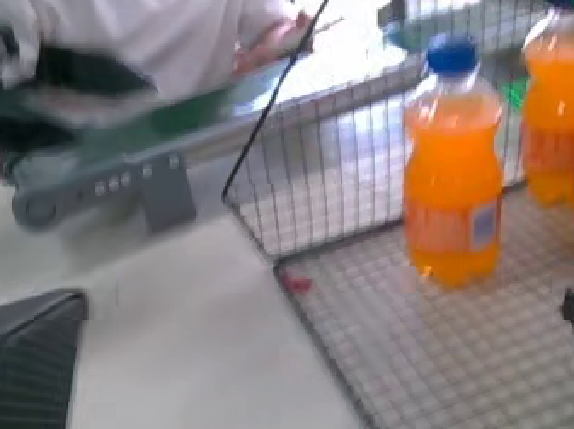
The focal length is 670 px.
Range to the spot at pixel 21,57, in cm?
36.0

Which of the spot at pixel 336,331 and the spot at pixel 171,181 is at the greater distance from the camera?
spot at pixel 171,181

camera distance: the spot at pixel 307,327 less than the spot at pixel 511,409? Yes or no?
no

